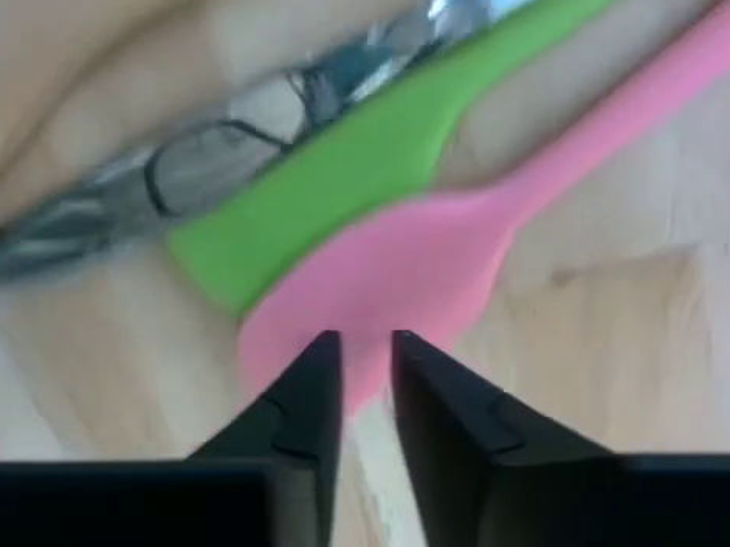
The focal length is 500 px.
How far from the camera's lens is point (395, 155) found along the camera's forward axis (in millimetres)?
102

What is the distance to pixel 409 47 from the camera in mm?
100

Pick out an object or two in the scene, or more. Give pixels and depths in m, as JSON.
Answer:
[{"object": "pink spatula", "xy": [394, 275], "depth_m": 0.111}, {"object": "green spatula", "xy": [346, 166], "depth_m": 0.103}, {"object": "metal spoon", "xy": [191, 166], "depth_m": 0.106}]

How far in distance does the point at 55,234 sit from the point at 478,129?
0.315 feet

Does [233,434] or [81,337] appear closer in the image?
[233,434]

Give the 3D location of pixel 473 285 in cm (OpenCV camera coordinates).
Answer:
(2.4, 0.3, 11.4)

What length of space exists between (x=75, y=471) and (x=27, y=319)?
0.103 meters

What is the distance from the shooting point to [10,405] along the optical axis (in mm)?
121

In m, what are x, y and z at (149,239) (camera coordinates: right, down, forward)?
(-0.049, -0.008, 0.112)

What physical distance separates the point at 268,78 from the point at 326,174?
0.92 inches

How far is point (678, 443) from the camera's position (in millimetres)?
132

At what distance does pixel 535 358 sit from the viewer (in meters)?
0.123

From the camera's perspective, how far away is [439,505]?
79 mm

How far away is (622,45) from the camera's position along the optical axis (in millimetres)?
107

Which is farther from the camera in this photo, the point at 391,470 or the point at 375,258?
the point at 391,470

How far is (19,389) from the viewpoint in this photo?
0.120m

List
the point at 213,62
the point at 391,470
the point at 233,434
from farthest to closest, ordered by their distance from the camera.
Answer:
the point at 391,470
the point at 213,62
the point at 233,434
